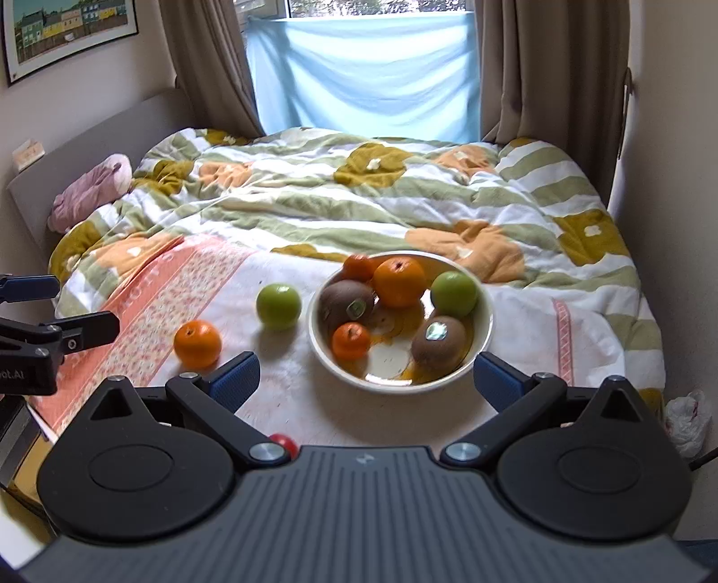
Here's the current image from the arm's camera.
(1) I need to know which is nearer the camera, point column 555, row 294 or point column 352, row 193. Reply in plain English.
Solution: Point column 555, row 294 sits closer.
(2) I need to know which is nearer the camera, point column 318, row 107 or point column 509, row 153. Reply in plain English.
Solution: Point column 509, row 153 sits closer.
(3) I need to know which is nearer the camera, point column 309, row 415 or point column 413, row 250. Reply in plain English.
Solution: Point column 309, row 415 sits closer.
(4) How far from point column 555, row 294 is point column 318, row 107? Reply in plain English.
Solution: About 1.455 meters.
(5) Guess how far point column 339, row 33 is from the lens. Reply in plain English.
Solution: Approximately 1.280 meters.
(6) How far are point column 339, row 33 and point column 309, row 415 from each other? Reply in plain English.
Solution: I'd say 1.613 meters.
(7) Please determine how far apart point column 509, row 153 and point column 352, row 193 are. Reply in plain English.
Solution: It's about 0.606 meters.
